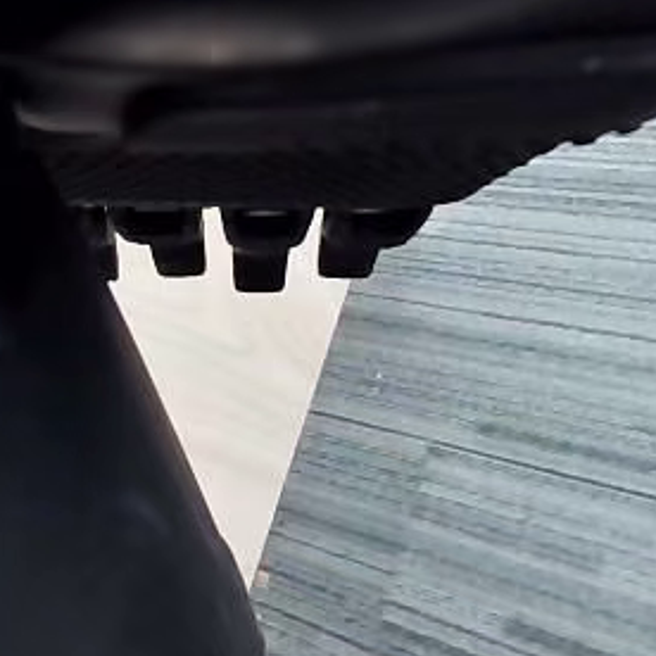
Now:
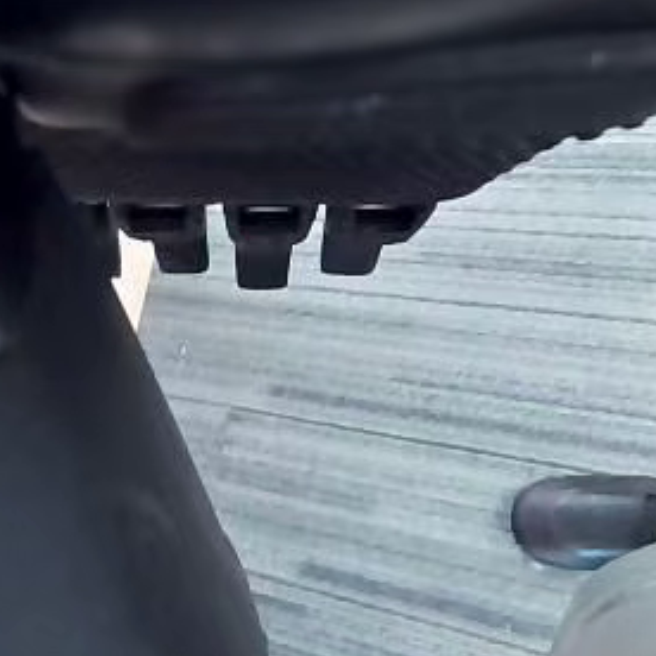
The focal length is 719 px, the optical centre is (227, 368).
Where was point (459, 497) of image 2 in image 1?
out of view
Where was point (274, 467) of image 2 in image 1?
[479, 509]
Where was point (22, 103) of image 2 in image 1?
on the gripper
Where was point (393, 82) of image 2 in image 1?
on the gripper
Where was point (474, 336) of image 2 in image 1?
out of view
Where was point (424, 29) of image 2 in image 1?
on the gripper
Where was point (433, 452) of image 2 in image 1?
out of view
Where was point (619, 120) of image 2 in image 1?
on the gripper
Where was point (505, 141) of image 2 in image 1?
on the gripper
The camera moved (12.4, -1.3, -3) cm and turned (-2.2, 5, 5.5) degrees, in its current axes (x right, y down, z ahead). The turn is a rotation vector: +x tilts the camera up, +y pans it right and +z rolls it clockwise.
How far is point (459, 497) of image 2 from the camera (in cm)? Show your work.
Same point in image 1: out of view, so can't triangulate
Depth by eye ≈ 58.5 cm
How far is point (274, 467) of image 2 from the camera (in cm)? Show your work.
Same point in image 1: (479, 509)
Lens distortion: small
Corrected for the turn = (479, 509) rotated by (2.2, -5, -5.5) degrees = (420, 456)
Disparity in x = 420 − 274 = 146 px
Pixels from centre = 420 − 227 = 193 px
Depth = (focal length × move right − pixels from centre × move ahead) / disparity = (719 × 12.4 − 193 × (-3)) / 146 = (8915.6 − (-579)) / 146 = 9494.6 / 146 = 65.0 cm
